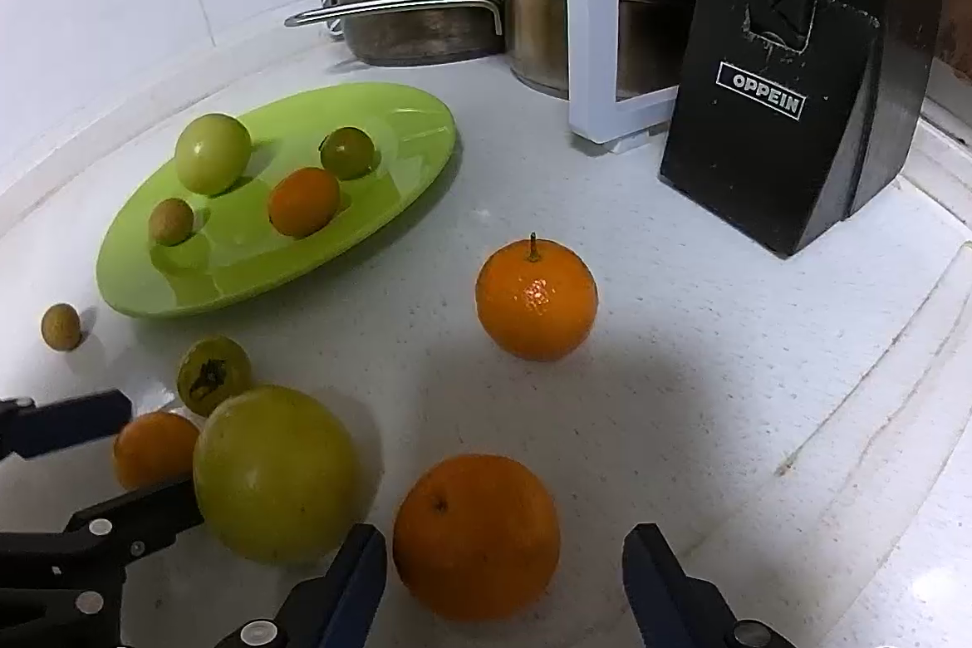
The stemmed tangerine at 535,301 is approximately 4.1 centimeters in width.
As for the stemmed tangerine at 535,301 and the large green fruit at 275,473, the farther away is the stemmed tangerine.
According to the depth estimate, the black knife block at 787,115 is 16.0 centimeters from the camera.
